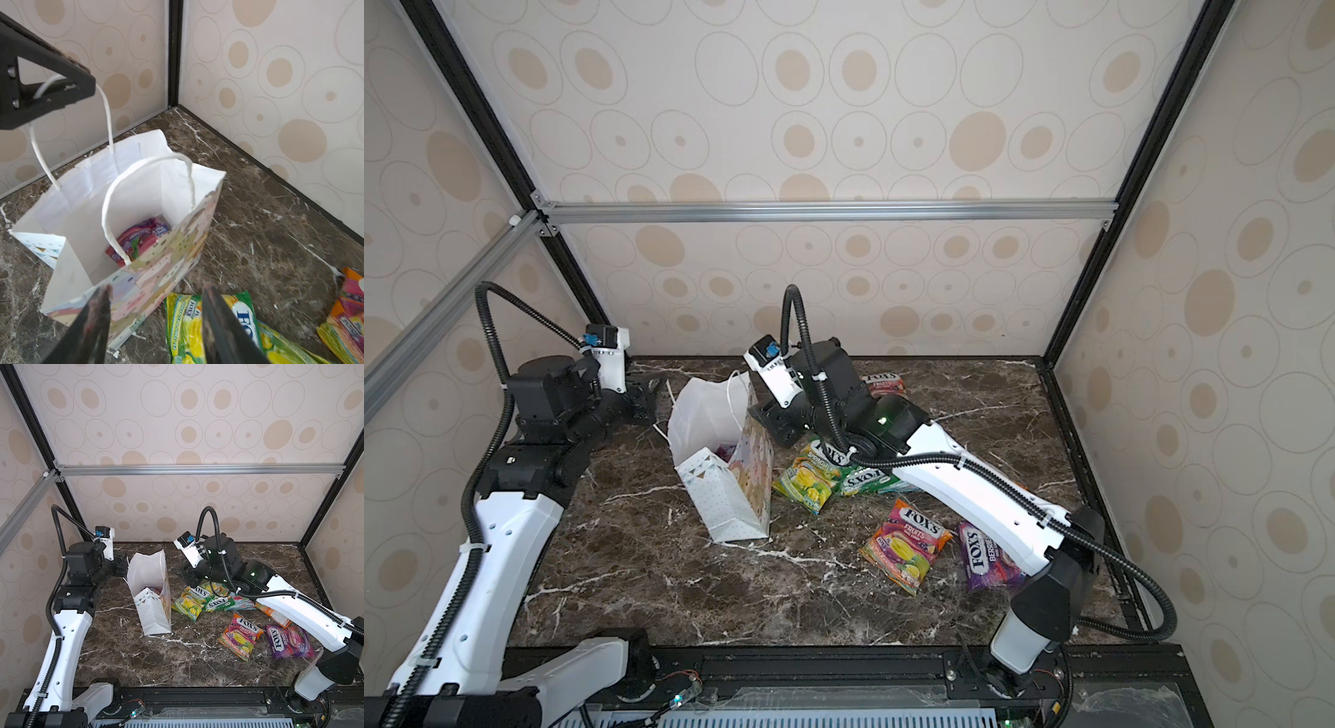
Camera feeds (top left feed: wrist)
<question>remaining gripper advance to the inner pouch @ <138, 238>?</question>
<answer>23.9 centimetres from the fingertips.</answer>
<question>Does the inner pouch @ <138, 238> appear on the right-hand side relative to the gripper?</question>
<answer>No</answer>
